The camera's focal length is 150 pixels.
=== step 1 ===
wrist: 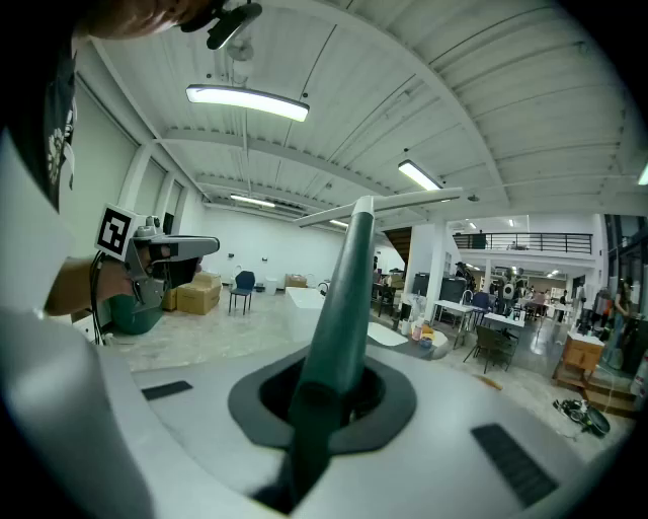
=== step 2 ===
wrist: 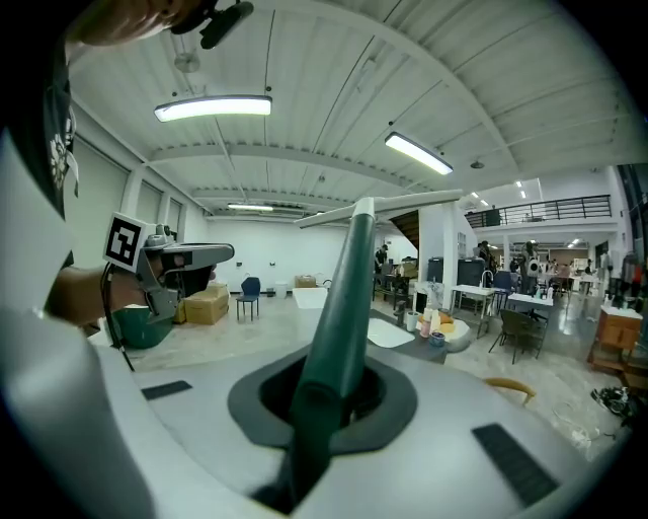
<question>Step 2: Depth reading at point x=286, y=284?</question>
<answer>Measured from the camera, point x=286, y=284 is 4.69m away.</answer>
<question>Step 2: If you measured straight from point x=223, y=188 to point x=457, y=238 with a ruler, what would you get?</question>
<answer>The distance of point x=223, y=188 from point x=457, y=238 is about 5.53m.</answer>
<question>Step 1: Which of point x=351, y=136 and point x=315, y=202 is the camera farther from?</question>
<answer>Comparing point x=351, y=136 with point x=315, y=202, the object at greater depth is point x=315, y=202.</answer>
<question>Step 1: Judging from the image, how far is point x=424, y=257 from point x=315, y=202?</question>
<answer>Going straight from point x=424, y=257 to point x=315, y=202 covers 3.62m.</answer>
